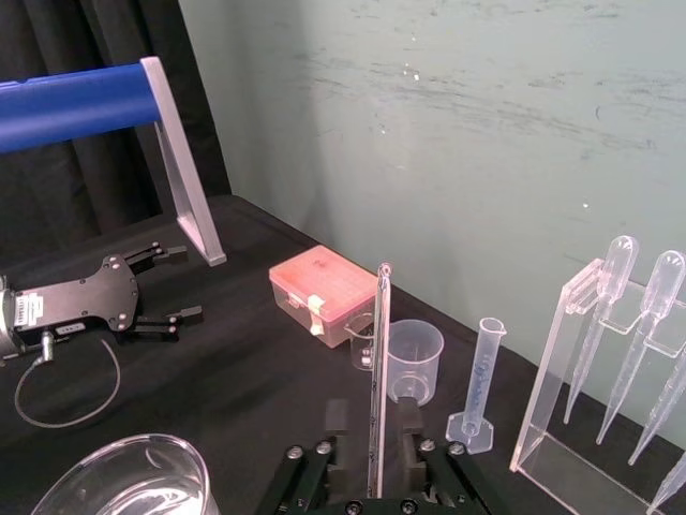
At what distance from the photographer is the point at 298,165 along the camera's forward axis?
114.5 centimetres

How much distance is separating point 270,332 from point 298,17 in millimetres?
722

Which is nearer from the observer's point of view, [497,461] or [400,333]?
[497,461]

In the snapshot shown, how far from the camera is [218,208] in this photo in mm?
799

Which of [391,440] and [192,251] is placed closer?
[391,440]

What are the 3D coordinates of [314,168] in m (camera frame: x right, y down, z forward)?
(-0.084, -0.247, 1.094)

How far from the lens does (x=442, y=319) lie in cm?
50.9

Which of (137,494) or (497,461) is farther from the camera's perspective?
(497,461)

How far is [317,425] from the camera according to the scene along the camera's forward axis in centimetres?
39.6

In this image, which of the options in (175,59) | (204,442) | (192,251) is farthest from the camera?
(175,59)

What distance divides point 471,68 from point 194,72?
562 millimetres

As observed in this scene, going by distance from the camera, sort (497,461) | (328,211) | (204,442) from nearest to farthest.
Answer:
1. (497,461)
2. (204,442)
3. (328,211)

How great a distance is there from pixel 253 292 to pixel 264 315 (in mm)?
55

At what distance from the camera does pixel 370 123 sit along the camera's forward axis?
86.2cm

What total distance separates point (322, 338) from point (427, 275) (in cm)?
49.0

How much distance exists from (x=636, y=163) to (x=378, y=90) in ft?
1.510

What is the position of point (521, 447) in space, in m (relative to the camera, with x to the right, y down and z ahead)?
(0.137, 0.144, 0.329)

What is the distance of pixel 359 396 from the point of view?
42.2 cm

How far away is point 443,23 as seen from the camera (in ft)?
2.116

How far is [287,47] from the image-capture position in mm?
964

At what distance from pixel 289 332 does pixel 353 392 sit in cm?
11.8

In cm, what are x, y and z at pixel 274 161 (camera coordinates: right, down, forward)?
(-21.1, -30.1, 123.4)

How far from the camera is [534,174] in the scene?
635 mm
